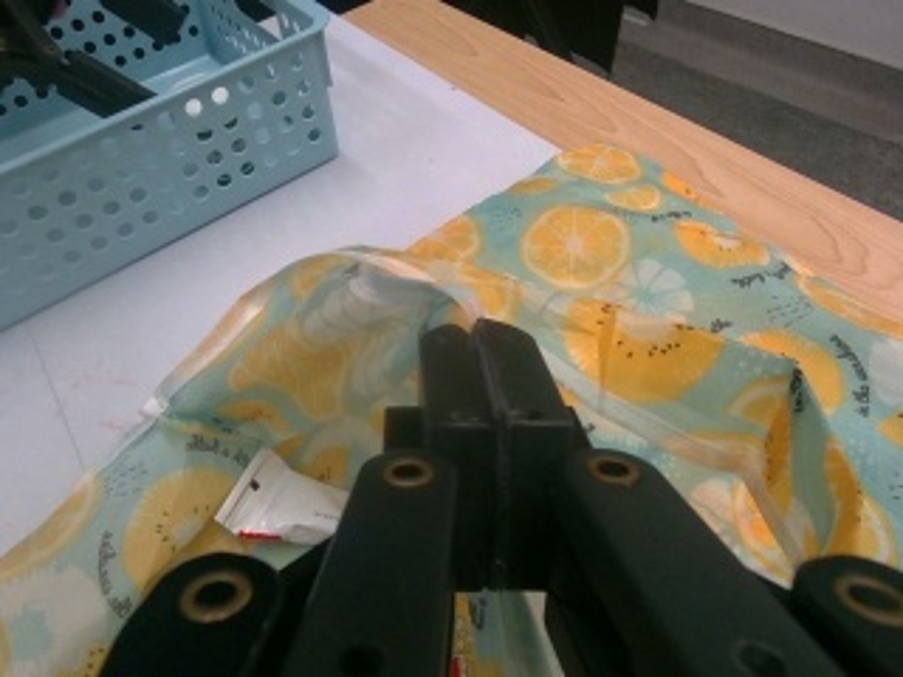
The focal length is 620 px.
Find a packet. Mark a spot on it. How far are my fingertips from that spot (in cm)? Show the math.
Where the fingertips would meet: pixel (465, 373), depth ~ 11.2 cm
Packet: pixel (277, 506), depth ~ 22.5 cm
Ahead = object depth - fingertip depth = 22.5 - 11.2 = 11.3 cm
Right of the fingertips ~ -6.0 cm
Down from the fingertips ~ 5.5 cm
Distance = sqrt(ahead**2 + right**2 + down**2) = sqrt(11.3**2 + (-6.0)**2 + 5.5**2) = 13.9 cm
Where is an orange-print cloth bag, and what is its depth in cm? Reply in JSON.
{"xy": [670, 283], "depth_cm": 28.0}
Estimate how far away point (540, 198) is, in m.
0.318
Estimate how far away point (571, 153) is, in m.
0.347
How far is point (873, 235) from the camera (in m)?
0.319
